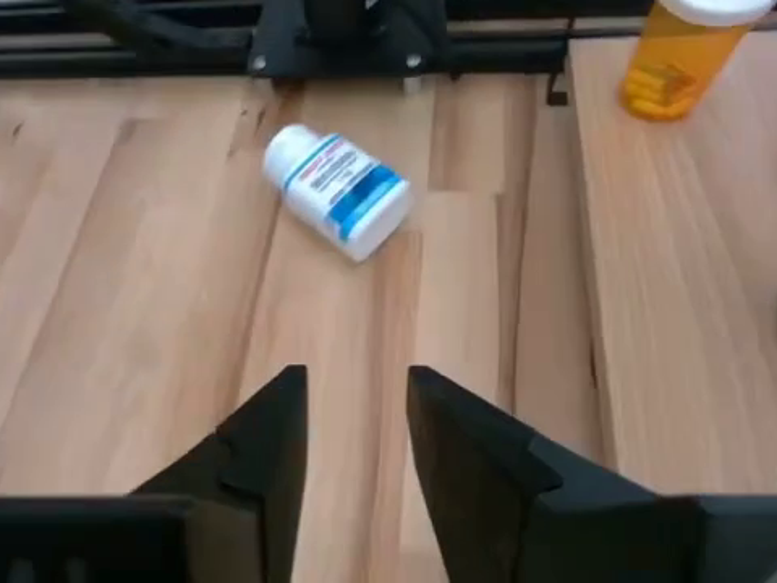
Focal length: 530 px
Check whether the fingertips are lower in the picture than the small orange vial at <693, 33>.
Yep.
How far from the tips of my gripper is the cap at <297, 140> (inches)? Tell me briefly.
9.1 in.
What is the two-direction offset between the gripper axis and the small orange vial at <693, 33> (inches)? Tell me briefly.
The move is 6.1 in right and 3.3 in up.
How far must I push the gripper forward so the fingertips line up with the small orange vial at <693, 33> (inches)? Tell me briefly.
6.2 in ahead.
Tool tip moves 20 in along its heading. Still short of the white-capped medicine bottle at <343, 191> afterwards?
nope
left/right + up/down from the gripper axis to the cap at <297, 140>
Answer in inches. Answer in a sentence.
It's 0.8 in left and 1.3 in up in the gripper's frame.
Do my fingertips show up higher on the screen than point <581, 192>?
Nope.
